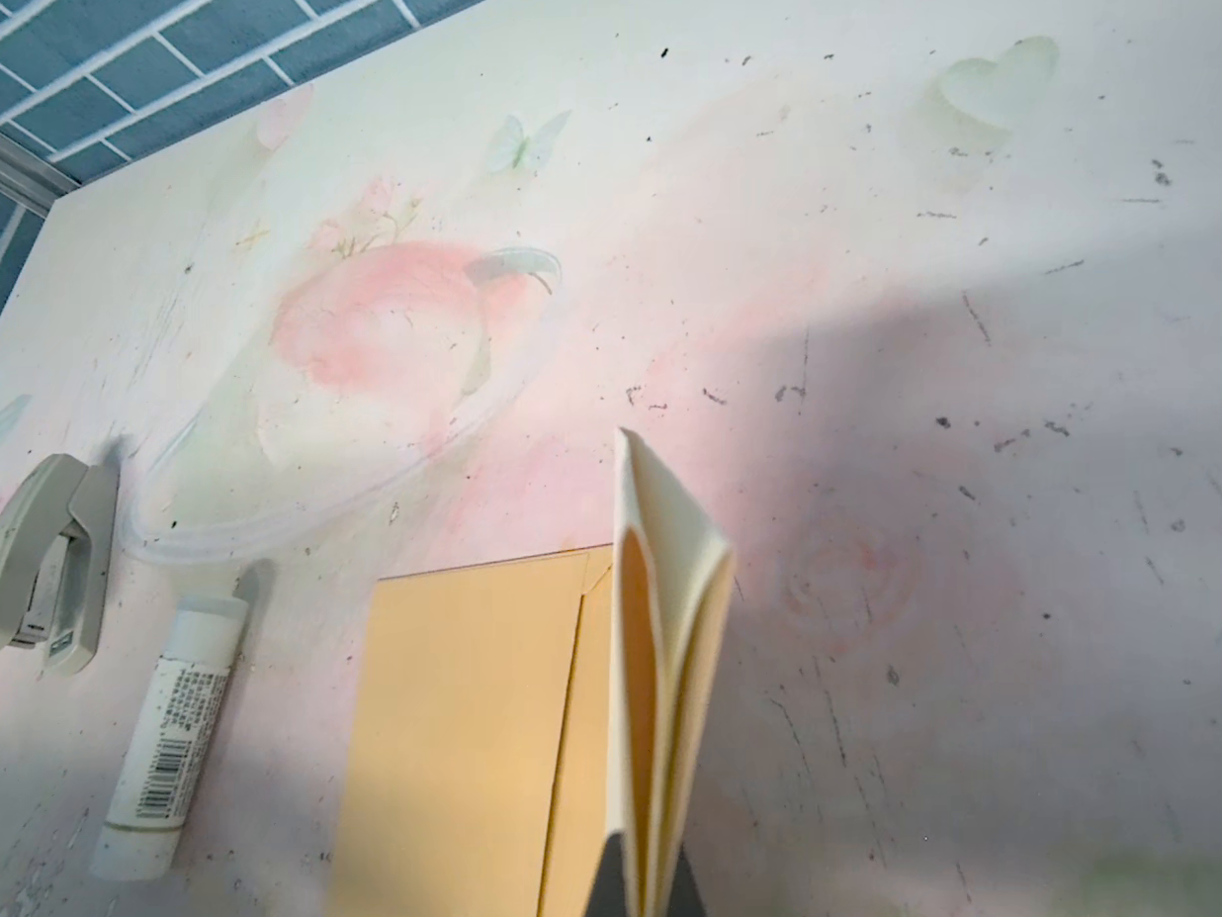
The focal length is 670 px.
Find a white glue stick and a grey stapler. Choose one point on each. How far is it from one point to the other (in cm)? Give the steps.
White glue stick: pixel (174, 729), depth ≈ 25.3 cm
Grey stapler: pixel (42, 568), depth ≈ 32.7 cm
Offset across the image ≈ 12.6 cm
Depth offset = 32.7 - 25.3 = 7.4 cm
Straight-line distance = sqrt(offset across the image^2 + depth offset^2) = sqrt(12.6^2 + 7.4^2) = 14.6 cm
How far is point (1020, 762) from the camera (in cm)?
15.2
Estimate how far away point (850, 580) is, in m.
0.182
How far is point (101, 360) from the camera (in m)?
0.435
